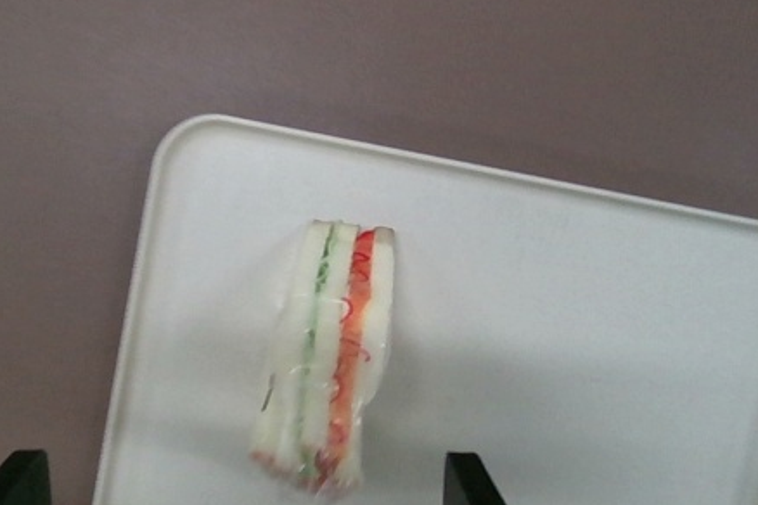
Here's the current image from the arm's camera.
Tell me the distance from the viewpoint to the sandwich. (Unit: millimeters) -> 315
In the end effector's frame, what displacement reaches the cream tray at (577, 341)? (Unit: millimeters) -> 170 to the right, 38 down, 214 forward
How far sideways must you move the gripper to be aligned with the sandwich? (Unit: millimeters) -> 27 to the right
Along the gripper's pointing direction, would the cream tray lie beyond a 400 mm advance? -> No.
